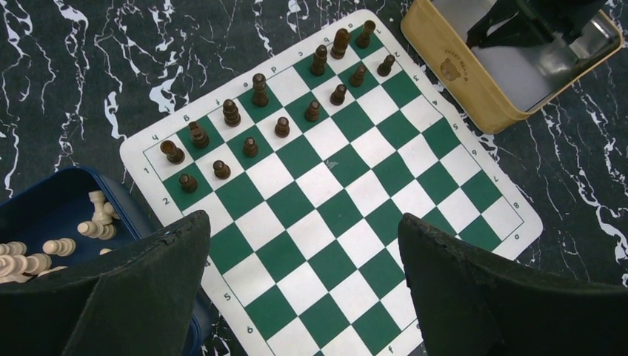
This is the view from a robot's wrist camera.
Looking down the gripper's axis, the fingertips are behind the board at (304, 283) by 4.1 centimetres.
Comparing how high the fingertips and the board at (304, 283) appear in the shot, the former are higher.
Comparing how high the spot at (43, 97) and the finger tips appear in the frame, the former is higher.
